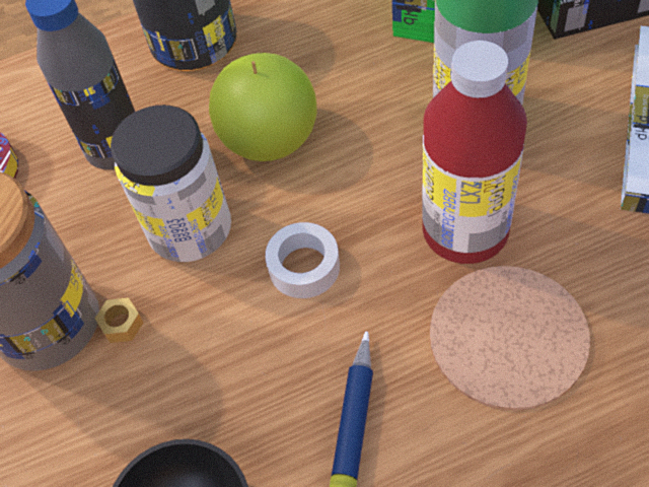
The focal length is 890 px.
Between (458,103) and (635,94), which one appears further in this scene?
(635,94)

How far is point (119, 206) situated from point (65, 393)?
14.8 centimetres

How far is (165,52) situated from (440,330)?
0.317 metres

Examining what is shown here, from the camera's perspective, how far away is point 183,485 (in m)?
0.536

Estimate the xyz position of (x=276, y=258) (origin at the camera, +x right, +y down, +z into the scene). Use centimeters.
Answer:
(-3.2, 1.0, 60.0)

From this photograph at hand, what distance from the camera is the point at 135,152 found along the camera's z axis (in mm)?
548

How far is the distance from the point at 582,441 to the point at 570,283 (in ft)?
0.358

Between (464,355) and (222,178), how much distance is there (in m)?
0.226

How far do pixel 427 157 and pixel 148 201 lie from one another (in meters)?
0.176

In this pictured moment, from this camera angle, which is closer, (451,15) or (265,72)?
(451,15)

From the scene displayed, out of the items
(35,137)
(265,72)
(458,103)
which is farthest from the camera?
(35,137)

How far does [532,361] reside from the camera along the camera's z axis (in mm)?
560

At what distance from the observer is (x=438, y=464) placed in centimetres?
53.5

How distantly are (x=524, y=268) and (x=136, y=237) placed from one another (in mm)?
274

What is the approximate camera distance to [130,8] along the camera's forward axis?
5.786ft

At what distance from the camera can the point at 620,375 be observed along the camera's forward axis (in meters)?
0.554

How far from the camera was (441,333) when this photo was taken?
22.69 inches

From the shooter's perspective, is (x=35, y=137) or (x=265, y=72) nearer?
(x=265, y=72)

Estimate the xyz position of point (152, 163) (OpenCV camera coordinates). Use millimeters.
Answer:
(-105, -48, 542)

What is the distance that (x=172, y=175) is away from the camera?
0.544m

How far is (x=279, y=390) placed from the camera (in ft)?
1.868

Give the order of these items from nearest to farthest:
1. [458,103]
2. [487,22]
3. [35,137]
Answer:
1. [458,103]
2. [487,22]
3. [35,137]

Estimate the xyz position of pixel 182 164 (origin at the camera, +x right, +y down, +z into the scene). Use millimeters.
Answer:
(-87, -48, 543)
